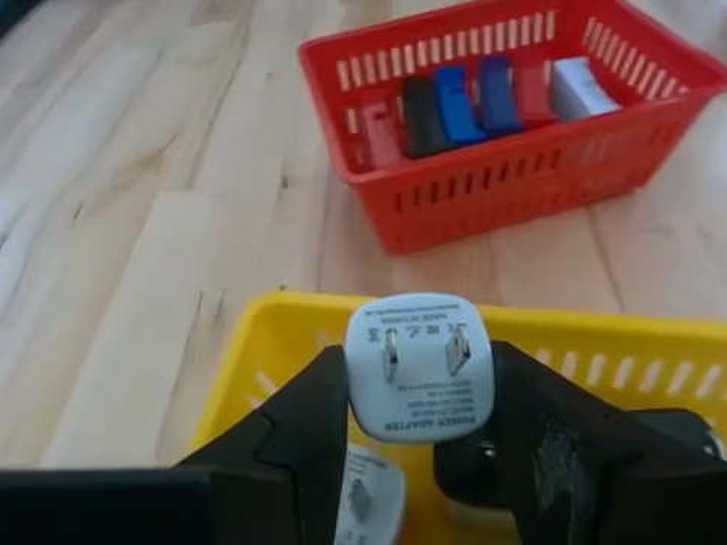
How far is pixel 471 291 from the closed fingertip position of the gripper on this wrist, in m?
0.099

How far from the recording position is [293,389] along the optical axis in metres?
0.081

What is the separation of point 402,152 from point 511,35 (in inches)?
4.01

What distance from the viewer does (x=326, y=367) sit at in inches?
3.57

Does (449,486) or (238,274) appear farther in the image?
(238,274)

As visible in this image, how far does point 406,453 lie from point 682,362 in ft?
0.284

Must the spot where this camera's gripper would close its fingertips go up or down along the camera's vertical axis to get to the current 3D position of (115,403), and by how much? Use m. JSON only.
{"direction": "down", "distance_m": 0.031}

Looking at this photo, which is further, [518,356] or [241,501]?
[518,356]

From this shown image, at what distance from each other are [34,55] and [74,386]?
0.360 m

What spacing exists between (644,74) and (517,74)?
5.5cm

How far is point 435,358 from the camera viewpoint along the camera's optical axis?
99 mm

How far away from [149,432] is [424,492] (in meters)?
0.104

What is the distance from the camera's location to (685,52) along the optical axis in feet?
0.630

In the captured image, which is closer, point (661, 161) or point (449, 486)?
point (449, 486)

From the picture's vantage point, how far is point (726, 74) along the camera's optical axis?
17.7cm

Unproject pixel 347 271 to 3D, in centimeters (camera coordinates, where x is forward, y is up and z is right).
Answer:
(21.9, 0.0, -0.7)

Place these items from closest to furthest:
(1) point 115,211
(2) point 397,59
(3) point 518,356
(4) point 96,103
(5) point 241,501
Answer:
(5) point 241,501
(3) point 518,356
(2) point 397,59
(1) point 115,211
(4) point 96,103

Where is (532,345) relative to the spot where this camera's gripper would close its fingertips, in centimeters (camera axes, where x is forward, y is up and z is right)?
(2.2, 0.0, 3.3)

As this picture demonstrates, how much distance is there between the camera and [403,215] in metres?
0.193

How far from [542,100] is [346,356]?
172 millimetres

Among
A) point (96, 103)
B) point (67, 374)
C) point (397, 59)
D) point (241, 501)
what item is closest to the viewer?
point (241, 501)

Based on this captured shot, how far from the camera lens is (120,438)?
0.183 m

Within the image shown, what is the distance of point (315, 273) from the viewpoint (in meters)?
0.221

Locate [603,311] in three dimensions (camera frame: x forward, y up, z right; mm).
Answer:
(188, -15, 93)

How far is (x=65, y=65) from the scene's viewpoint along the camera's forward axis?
15.73 inches

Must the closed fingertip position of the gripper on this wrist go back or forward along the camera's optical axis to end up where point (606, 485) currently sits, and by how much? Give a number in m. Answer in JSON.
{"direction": "back", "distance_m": 0.052}

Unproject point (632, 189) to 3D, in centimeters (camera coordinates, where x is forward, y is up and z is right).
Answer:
(22.1, 3.8, 12.3)
